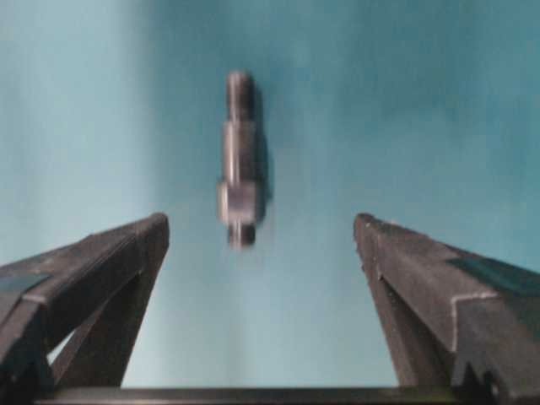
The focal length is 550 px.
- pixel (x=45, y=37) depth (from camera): 19.5 cm
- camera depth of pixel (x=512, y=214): 22.5 cm
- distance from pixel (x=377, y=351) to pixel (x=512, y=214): 8.1 cm
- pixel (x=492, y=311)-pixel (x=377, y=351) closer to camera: pixel (x=492, y=311)
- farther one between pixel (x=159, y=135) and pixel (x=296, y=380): pixel (x=296, y=380)
